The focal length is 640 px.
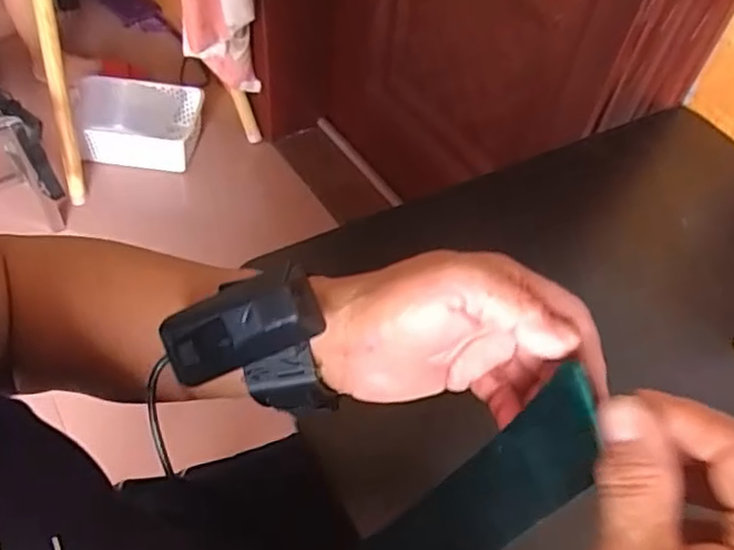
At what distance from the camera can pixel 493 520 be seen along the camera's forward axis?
28.9 cm

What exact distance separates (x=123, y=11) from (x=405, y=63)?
43.15 inches

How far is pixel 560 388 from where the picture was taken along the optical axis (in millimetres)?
263

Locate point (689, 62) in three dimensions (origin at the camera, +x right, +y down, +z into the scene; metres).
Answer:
(0.315, -0.208, 0.644)

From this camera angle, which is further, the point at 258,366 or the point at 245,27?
the point at 245,27

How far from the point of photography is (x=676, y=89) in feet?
2.18

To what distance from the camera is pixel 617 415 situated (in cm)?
23.3

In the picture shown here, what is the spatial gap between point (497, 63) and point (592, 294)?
2.624 feet

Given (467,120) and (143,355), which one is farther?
(467,120)

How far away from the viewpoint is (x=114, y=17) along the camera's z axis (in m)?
2.02

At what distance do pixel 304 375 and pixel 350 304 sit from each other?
0.04 m

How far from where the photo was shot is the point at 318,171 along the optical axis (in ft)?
5.62

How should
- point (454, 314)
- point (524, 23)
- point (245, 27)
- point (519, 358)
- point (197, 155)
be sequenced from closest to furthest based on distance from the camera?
point (454, 314) → point (519, 358) → point (524, 23) → point (245, 27) → point (197, 155)

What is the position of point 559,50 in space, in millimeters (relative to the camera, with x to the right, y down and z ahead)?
(320, -374, 1088)

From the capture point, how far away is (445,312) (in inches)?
10.57

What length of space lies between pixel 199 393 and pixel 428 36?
1204 mm

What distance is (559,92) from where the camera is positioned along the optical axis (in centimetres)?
114.7

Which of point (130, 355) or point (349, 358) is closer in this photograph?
point (349, 358)

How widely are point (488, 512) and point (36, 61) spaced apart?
1.91 meters

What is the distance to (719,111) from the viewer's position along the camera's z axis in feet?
2.08

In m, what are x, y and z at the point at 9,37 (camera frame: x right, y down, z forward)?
(-1.054, -0.699, 1.876)

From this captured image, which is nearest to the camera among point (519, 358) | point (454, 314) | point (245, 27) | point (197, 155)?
point (454, 314)
